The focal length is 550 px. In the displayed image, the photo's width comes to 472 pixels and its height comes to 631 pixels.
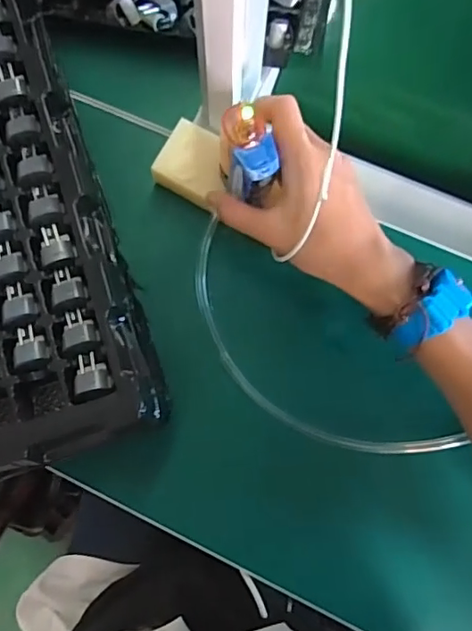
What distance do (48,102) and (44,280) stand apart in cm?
13.1

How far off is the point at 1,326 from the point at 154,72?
335 mm

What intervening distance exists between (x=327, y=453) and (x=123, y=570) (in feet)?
0.74

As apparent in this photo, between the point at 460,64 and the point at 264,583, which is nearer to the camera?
the point at 264,583

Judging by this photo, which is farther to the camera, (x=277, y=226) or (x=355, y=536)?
(x=355, y=536)

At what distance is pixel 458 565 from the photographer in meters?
0.42

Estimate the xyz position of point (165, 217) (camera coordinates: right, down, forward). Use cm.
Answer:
(-6.1, -8.1, 46.0)

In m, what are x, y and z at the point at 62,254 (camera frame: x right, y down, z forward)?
(-0.124, -0.043, 0.382)

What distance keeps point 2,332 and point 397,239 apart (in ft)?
1.09

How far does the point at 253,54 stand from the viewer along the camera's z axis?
40.9 centimetres

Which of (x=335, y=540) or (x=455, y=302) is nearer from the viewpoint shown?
(x=455, y=302)

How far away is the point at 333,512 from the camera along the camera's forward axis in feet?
1.42

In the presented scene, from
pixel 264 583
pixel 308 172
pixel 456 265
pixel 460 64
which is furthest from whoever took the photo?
pixel 460 64

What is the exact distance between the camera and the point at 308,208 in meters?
0.37

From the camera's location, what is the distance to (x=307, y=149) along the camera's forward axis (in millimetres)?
371

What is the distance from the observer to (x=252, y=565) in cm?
42.3

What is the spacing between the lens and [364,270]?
37.4 cm

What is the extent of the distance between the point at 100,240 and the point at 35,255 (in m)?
0.05

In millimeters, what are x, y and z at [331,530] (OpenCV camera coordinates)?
(72, 168, 429)

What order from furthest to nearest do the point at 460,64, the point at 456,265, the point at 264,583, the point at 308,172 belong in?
1. the point at 460,64
2. the point at 456,265
3. the point at 264,583
4. the point at 308,172

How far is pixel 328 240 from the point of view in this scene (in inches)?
14.85

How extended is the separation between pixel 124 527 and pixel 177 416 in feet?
0.46

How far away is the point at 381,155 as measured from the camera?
0.67 m
